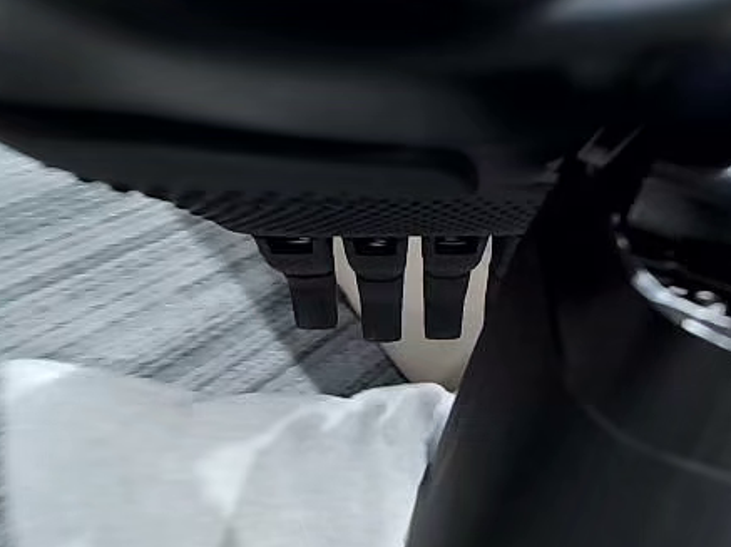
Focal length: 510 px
1. Estimate the camera's range to the spot at pixel column 531, row 340.
2.2 inches.
2. From the spot at pixel column 718, row 218, how far is the spot at pixel column 293, row 164?
2.0 inches.
3. How far is it from the spot at pixel column 270, row 168 over to the spot at pixel column 531, row 340?
1.5 inches.
4. Could you estimate how far the spot at pixel column 363, row 224 is from the camera?
3.6 inches.
5. Estimate the camera's range to the spot at pixel column 293, row 164.
2.6 inches.
